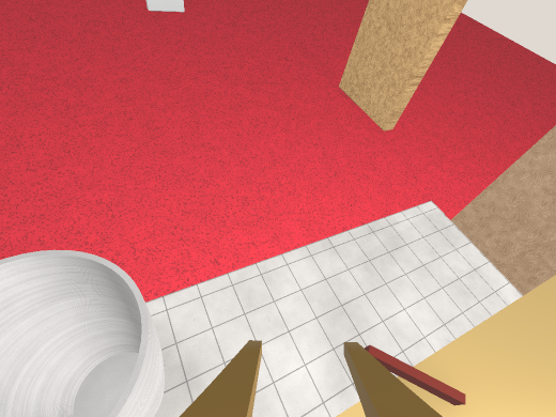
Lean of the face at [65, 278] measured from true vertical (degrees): 3
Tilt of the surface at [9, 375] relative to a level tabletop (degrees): 84
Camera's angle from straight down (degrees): 41
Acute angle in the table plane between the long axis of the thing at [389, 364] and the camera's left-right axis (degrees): 25
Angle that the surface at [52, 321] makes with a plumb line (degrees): 5
